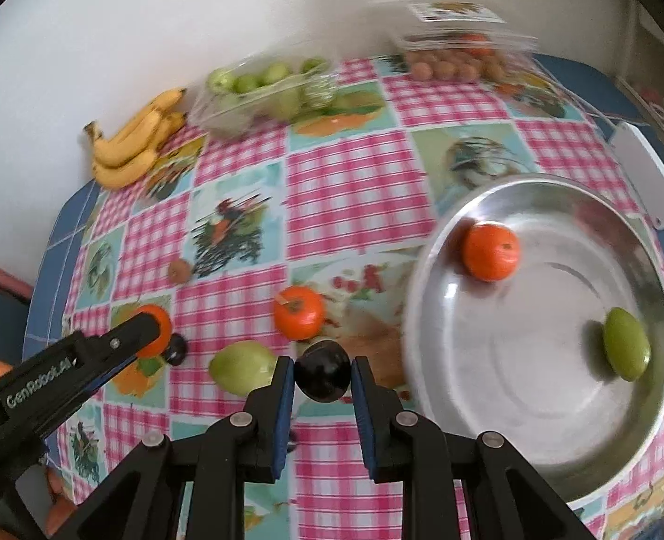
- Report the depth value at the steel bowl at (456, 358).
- 0.167 m.
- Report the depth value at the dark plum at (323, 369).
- 0.110 m.
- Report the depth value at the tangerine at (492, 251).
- 0.158 m.
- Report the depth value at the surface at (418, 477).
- 0.051 m.
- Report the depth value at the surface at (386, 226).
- 0.220 m.
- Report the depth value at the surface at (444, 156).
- 0.232 m.
